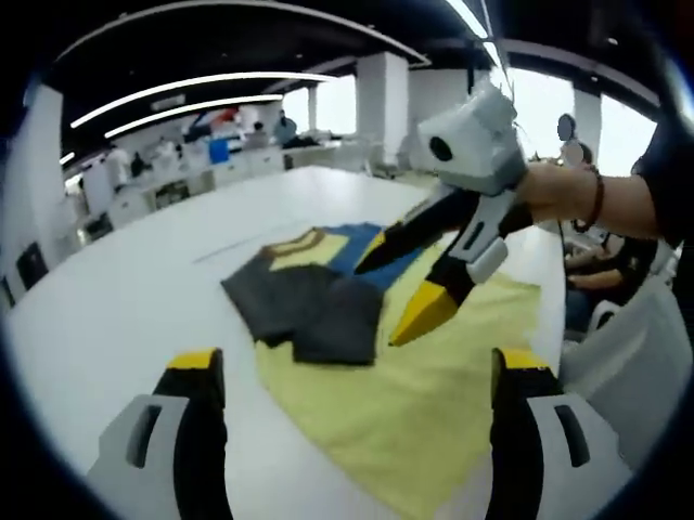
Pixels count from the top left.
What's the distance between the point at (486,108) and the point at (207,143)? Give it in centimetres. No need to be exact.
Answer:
250cm.
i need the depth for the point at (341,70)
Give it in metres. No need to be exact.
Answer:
4.24m.
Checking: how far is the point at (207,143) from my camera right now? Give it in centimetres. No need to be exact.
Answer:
177cm.
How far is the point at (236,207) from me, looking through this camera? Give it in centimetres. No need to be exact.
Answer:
64cm.
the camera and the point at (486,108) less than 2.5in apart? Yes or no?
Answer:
No.
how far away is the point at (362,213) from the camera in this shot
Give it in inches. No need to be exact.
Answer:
22in.
